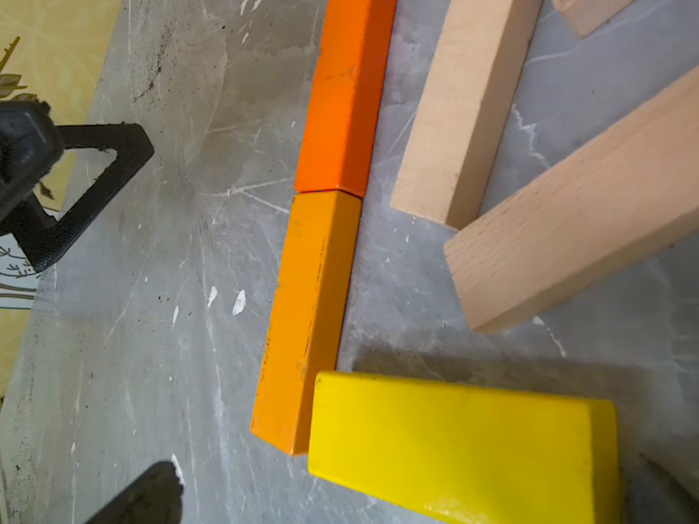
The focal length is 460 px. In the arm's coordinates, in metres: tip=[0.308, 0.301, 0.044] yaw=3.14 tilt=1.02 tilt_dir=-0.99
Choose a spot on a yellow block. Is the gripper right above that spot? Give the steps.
Yellow block: at (462, 453)
Spot straight below the gripper: (459, 476)
Gap right in the picture ≈ 0.002 m
Gap up in the picture ≈ 0.005 m
Picture right, in the arm's axes = (cos(yaw), sin(yaw)) = (cos(3.14), sin(3.14)) = (-1.000, 0.002)
Picture up, in the arm's axes = (-sin(yaw), cos(yaw)) = (-0.002, -1.000)
Move = gap right × picture right + gap up × picture up = 0.002 × (-1.000, 0.002) + 0.005 × (-0.002, -1.000) = (-0.002, -0.005) m
Goal = tip + move = (0.308, 0.301) + (-0.002, -0.005) = (0.306, 0.296) m
Length of the move = √((-0.002)² + (-0.005)²) = 0.005 m
Lined up (within 0.02 m)? 0.005 < 0.02, so yes
